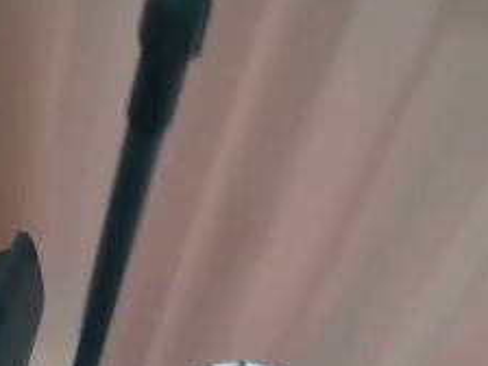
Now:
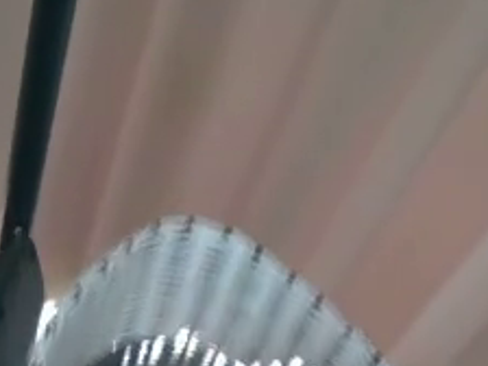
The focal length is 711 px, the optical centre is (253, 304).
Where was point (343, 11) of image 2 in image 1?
[387, 167]
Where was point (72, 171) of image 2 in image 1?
[131, 305]
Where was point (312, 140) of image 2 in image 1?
[359, 280]
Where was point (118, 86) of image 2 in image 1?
[177, 230]
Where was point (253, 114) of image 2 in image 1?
[303, 256]
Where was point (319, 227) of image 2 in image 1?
[365, 360]
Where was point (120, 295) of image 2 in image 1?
out of view
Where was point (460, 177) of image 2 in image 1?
out of view
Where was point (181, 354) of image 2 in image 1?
out of view
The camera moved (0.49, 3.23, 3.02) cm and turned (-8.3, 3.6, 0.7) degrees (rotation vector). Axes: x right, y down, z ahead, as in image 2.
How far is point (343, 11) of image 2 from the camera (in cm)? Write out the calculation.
Same point in image 1: (387, 167)
Lens distortion: small
Without the rotation = (387, 167) rotated by (8.3, -3.6, -0.7) degrees = (343, 57)
Disparity in y = 57 - 11 = 46 px
Pixels from centre = 57 - 304 = -247 px
Depth = (focal length × move down - pixels from centre × move ahead) / disparity = (711 × 3.23 - (-247) × 3.02) / 46 = (2296.53 - (-745.94)) / 46 = 3042.47 / 46 = 66.1 cm
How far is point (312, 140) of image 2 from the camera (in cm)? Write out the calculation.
Same point in image 1: (359, 280)
Lens distortion: small
Without the rotation = (359, 280) rotated by (8.3, -3.6, -0.7) degrees = (314, 175)
Disparity in y = 175 - 140 = 35 px
Pixels from centre = 175 - 304 = -129 px
Depth = (focal length × move down - pixels from centre × move ahead) / disparity = (711 × 3.23 - (-129) × 3.02) / 35 = (2296.53 - (-389.58)) / 35 = 2686.11 / 35 = 76.7 cm
